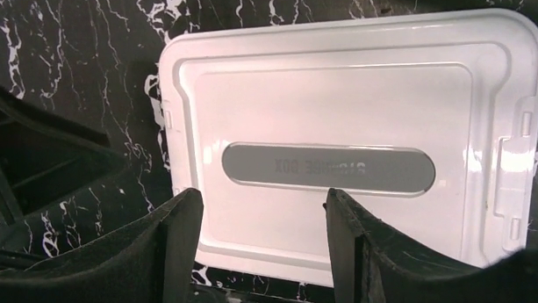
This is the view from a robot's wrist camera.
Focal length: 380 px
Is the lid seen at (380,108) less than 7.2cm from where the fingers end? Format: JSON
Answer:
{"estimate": false}
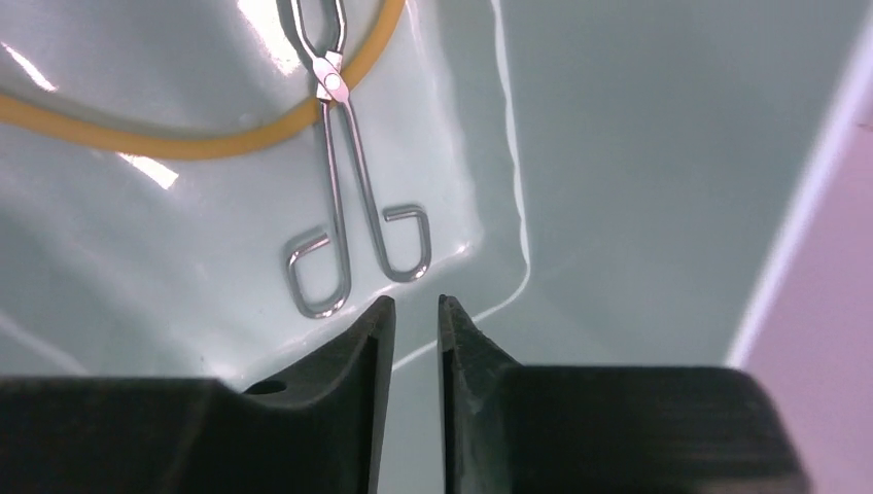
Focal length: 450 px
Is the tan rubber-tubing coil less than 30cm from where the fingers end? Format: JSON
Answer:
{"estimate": true}
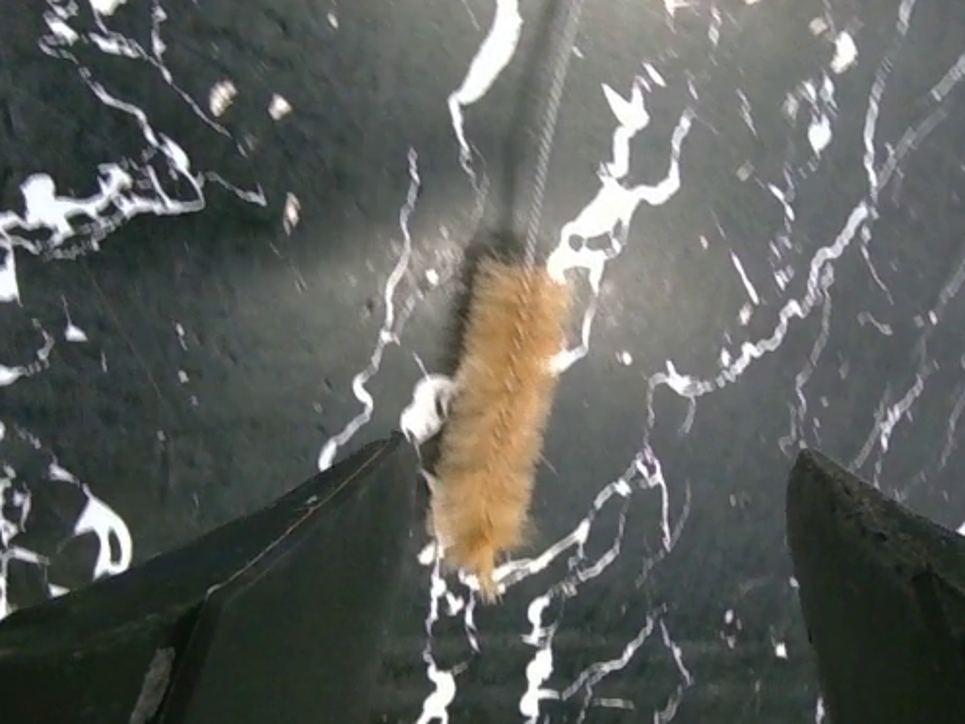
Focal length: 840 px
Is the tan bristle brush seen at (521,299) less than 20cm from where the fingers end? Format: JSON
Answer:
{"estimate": true}
